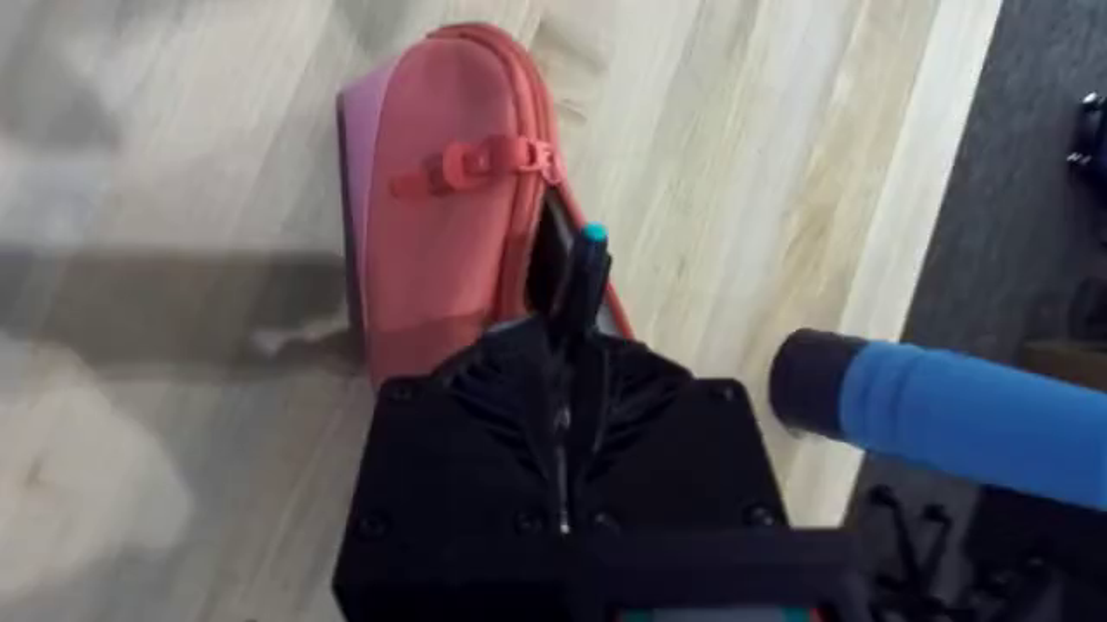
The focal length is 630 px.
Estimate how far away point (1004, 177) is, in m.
2.36
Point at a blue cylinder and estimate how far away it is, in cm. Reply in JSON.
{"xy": [993, 424], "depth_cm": 34.2}
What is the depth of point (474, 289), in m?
0.23
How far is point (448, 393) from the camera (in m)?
0.16
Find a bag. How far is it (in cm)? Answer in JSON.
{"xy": [455, 187], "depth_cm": 22.9}
